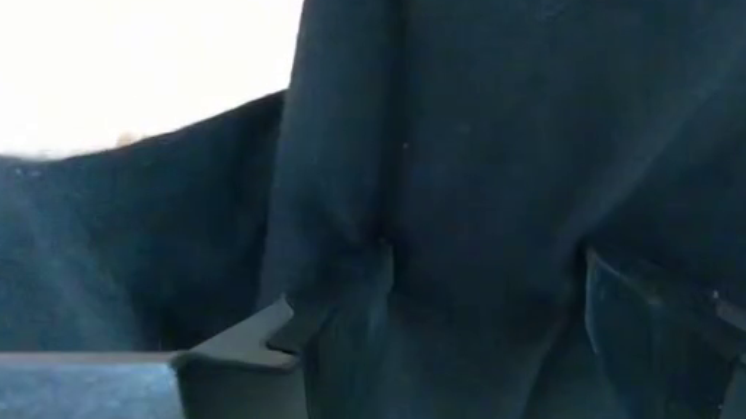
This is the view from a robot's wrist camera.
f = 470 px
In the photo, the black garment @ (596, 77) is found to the right of the gripper.
